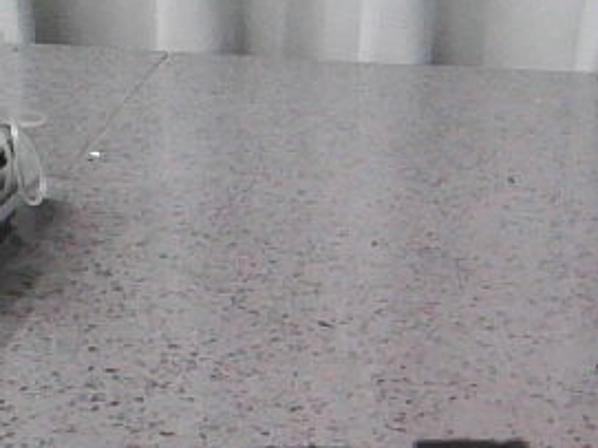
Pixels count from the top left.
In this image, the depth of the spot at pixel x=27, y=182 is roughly 42.6cm.
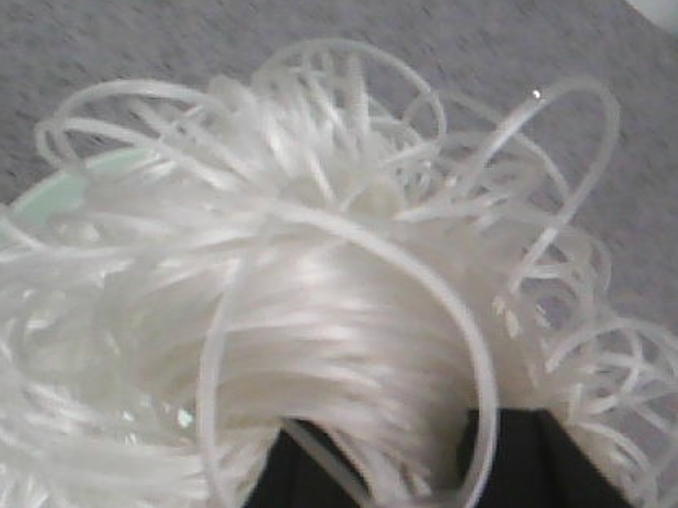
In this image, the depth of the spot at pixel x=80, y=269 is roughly 14.0cm.
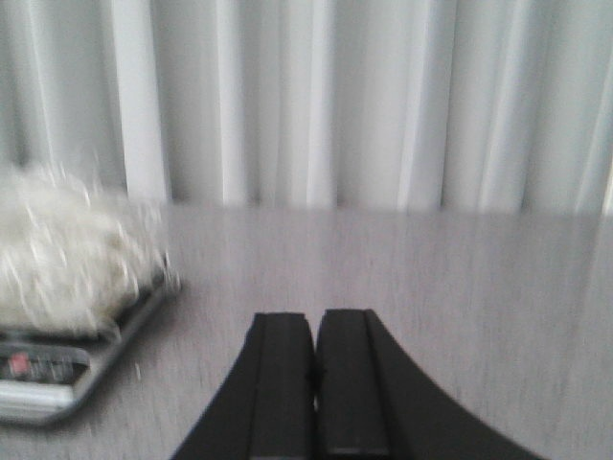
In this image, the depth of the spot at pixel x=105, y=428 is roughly 28.3cm.
